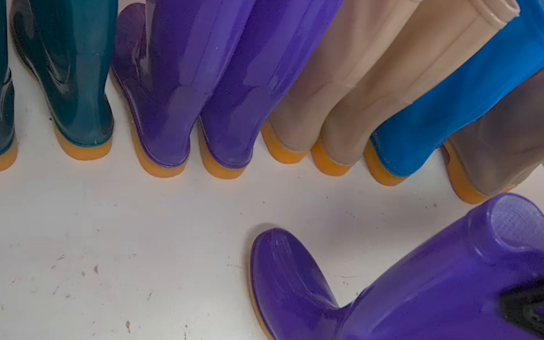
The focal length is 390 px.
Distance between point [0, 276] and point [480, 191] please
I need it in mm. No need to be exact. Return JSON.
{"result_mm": 640}
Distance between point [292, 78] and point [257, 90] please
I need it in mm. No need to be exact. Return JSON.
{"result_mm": 36}
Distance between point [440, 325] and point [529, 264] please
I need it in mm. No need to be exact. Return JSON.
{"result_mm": 63}
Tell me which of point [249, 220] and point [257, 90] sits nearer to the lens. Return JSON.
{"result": "point [257, 90]"}
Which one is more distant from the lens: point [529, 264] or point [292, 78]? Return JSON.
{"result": "point [292, 78]"}
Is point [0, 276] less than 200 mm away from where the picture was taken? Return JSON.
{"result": false}
